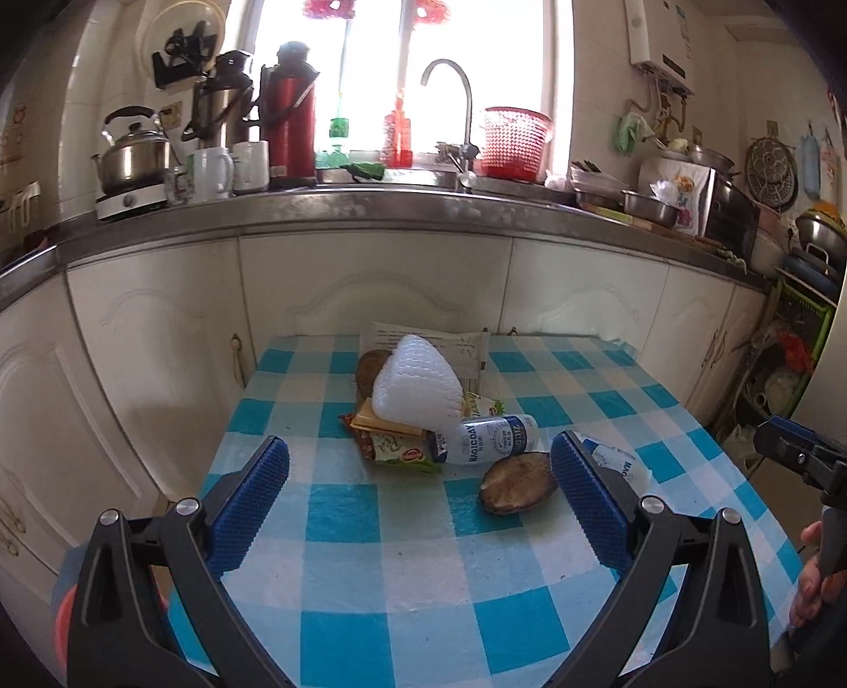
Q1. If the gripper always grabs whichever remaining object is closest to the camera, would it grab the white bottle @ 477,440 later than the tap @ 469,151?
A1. no

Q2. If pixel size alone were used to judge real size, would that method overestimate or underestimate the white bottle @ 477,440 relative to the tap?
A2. overestimate

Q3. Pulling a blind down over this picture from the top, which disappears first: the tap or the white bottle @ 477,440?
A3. the tap

